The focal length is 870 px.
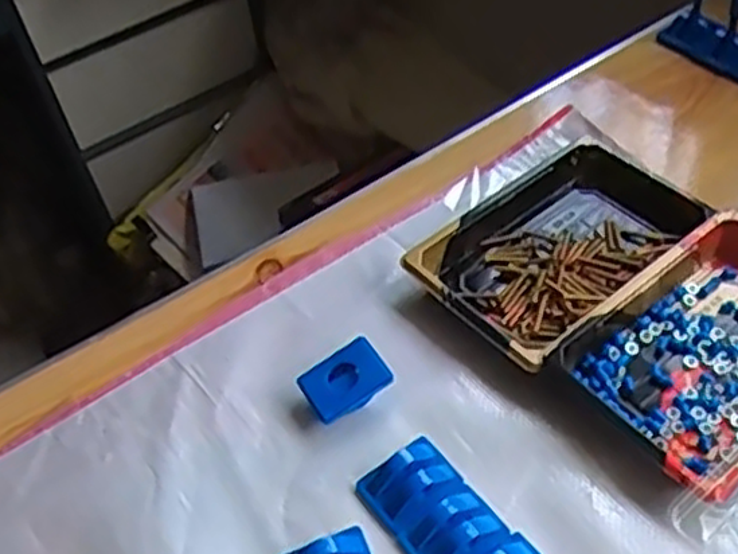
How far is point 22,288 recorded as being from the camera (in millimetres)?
1595

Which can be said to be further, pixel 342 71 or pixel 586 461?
pixel 342 71

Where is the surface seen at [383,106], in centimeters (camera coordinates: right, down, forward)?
(2.4, -27.9, 142.3)

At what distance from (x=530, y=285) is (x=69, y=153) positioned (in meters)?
0.951

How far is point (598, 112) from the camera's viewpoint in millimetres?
625

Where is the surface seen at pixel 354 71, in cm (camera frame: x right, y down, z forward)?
(-2.3, -32.2, 136.6)

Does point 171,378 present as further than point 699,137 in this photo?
No

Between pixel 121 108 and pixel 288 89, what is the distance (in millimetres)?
236

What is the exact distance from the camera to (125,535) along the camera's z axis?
0.426 m

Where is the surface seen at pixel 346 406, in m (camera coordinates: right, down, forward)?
(-0.012, 0.068, 0.458)

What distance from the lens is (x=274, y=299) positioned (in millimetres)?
524

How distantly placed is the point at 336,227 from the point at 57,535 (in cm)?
24.3

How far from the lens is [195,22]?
1216 mm

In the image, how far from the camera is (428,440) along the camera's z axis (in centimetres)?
44.8

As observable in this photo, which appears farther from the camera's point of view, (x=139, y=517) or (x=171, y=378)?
(x=171, y=378)

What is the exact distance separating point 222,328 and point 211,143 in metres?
0.824

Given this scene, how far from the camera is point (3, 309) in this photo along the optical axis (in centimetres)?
164.2

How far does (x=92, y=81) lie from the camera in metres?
1.186

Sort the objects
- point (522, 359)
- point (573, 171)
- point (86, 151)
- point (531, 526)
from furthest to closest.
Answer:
point (86, 151)
point (573, 171)
point (522, 359)
point (531, 526)

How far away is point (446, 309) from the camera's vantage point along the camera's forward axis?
50.4 centimetres

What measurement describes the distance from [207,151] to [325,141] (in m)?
0.174

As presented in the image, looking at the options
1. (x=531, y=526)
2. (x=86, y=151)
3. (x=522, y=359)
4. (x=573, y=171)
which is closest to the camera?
(x=531, y=526)

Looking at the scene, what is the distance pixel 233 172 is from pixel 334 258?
759 mm
